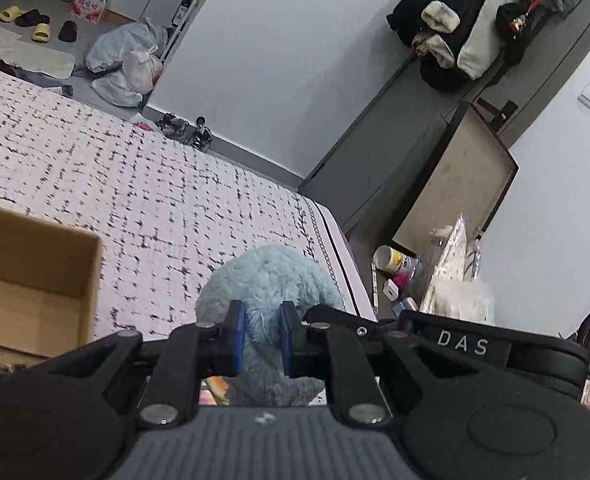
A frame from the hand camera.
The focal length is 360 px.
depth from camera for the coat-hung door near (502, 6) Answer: 33.5 in, roughly.
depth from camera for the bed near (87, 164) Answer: 17.3 in, roughly.
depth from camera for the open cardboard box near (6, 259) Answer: 9.2 in, roughly.
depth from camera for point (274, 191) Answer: 28.3 in, roughly.
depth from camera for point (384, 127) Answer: 59.4 in, roughly.
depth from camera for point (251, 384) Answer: 5.8 in, roughly.
